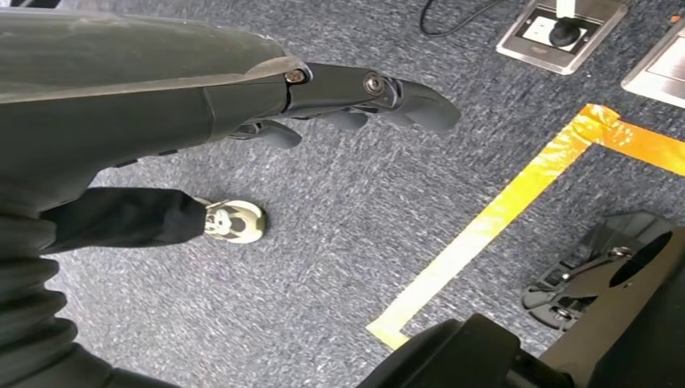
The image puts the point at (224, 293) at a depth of 37.7 cm.
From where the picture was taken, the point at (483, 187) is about 33.2 cm away.
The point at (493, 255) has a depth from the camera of 33.9 cm.
